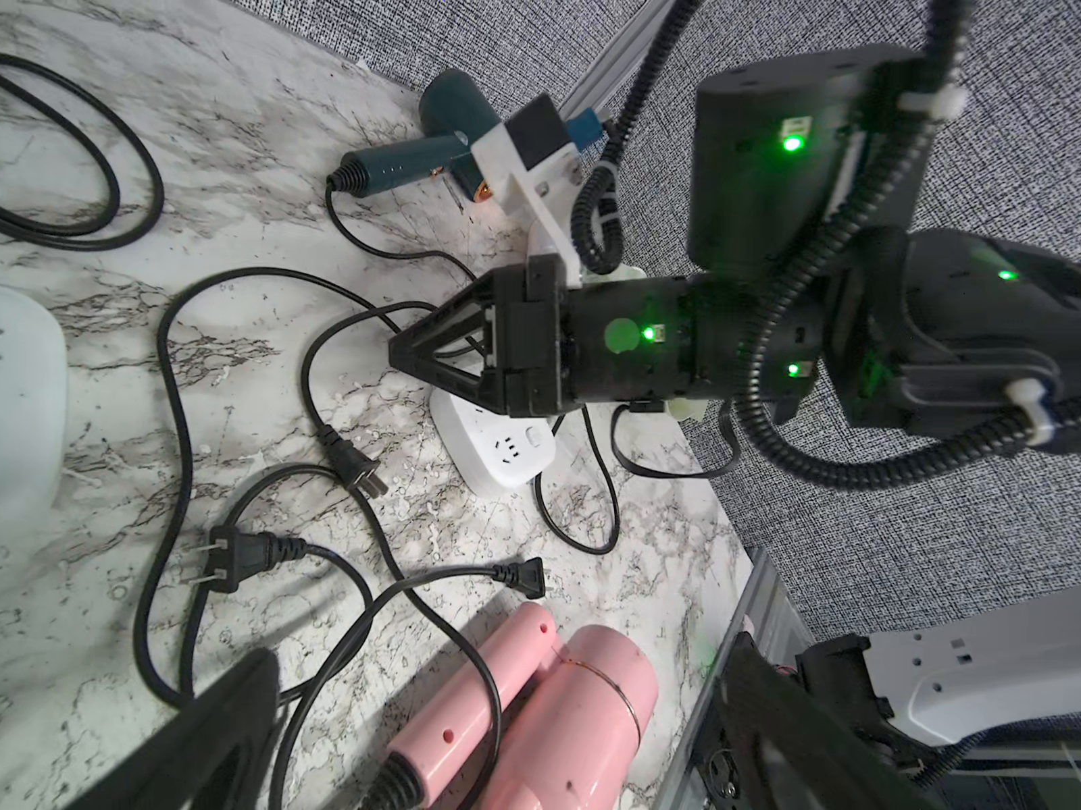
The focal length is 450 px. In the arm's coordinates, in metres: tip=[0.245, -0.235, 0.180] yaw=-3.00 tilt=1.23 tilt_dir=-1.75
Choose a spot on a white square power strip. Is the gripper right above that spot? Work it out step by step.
White square power strip: at (499, 448)
Spot straight below the gripper: (239, 720)
Gap right in the picture ≈ 0.123 m
Gap up in the picture ≈ 0.165 m
Picture right, in the arm's axes = (cos(yaw), sin(yaw)) = (cos(-3.00), sin(-3.00)) = (-0.990, -0.141)
Picture up, in the arm's axes = (-sin(yaw), cos(yaw)) = (0.141, -0.990)
Move = gap right * picture right + gap up * picture up = 0.123 * (-0.990, -0.141) + 0.165 * (0.141, -0.990) = (-0.099, -0.181) m
Goal = tip + move = (0.245, -0.235) + (-0.099, -0.181) = (0.146, -0.416) m
Length of the move = sqrt((-0.099)^2 + (-0.181)^2) = 0.206 m
Lined up (within 0.02 m)? 0.206 >= 0.02, so no
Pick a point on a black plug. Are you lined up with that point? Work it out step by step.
Black plug: at (242, 555)
Spot straight below the gripper: (239, 720)
Gap right in the picture ≈ -0.023 m
Gap up in the picture ≈ 0.057 m
Picture right, in the arm's axes = (cos(yaw), sin(yaw)) = (cos(-3.00), sin(-3.00)) = (-0.990, -0.141)
Picture up, in the arm's axes = (-sin(yaw), cos(yaw)) = (0.141, -0.990)
Move = gap right * picture right + gap up * picture up = -0.023 * (-0.990, -0.141) + 0.057 * (0.141, -0.990) = (0.031, -0.053) m
Goal = tip + move = (0.245, -0.235) + (0.031, -0.053) = (0.276, -0.288) m
Length of the move = sqrt(0.031^2 + (-0.053)^2) = 0.061 m
Lined up (within 0.02 m)? 0.061 >= 0.02, so no
